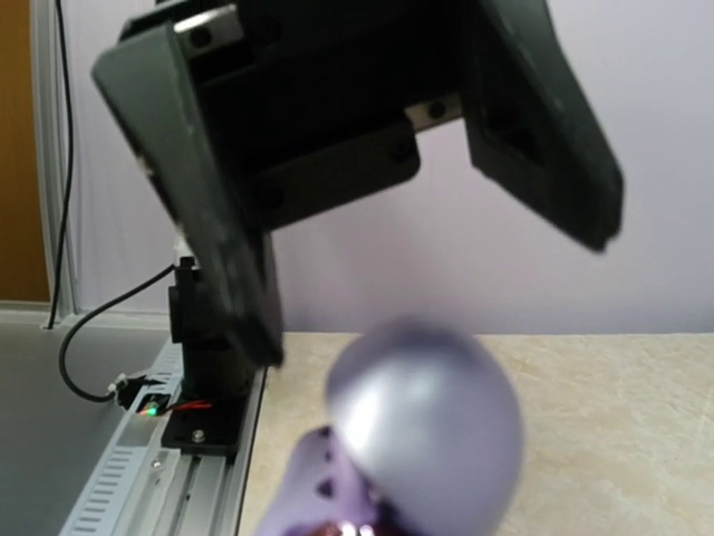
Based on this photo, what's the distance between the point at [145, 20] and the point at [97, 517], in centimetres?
37.9 cm

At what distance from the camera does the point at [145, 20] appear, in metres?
0.145 m

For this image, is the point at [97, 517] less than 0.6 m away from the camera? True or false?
true

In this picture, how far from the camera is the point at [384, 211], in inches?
29.3 in

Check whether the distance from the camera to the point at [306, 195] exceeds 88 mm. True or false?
true

